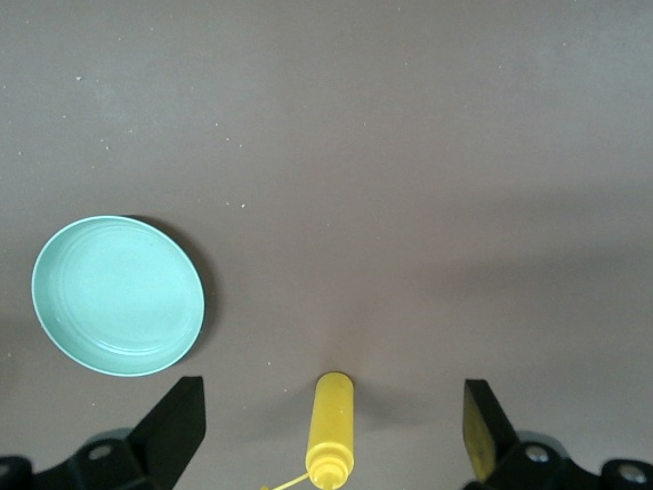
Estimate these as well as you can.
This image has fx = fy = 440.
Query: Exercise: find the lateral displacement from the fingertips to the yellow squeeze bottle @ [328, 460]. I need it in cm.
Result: left by 2.4 centimeters
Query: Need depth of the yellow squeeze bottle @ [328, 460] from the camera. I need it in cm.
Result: 40.7 centimeters
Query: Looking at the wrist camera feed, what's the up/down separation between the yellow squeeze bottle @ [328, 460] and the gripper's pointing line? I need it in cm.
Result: down by 18.3 centimeters
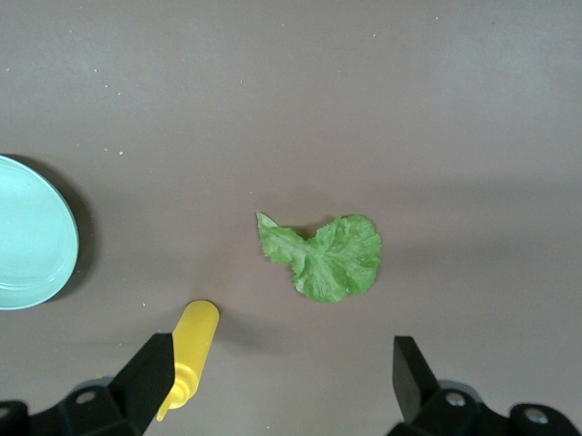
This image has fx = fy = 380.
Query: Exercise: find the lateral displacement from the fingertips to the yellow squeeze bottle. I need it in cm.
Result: left by 12.3 centimeters
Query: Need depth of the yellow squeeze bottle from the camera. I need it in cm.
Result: 43.3 centimeters
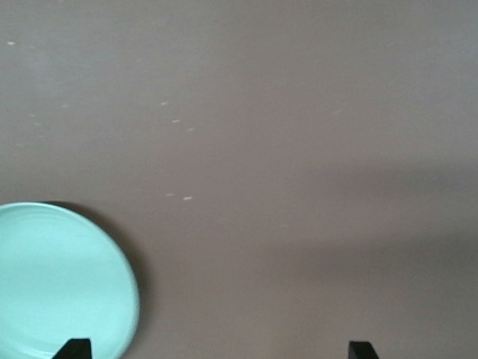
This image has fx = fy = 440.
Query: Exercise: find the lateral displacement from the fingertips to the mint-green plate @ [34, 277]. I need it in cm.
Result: left by 21.9 centimeters
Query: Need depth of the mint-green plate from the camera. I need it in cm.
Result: 45.8 centimeters
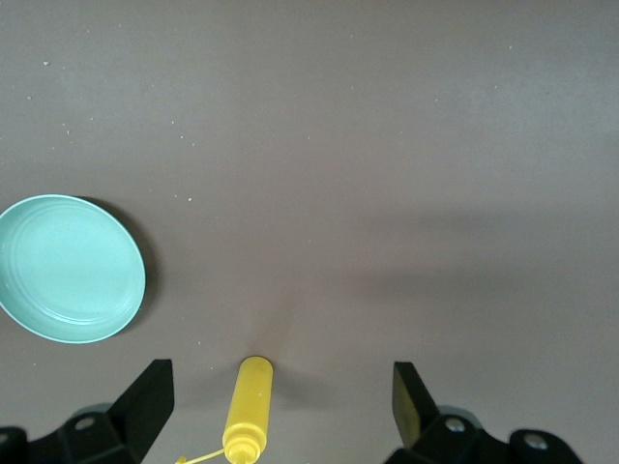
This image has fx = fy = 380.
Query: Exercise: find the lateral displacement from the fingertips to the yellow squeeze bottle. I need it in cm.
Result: left by 5.6 centimeters
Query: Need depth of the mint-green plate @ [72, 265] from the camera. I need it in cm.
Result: 49.0 centimeters
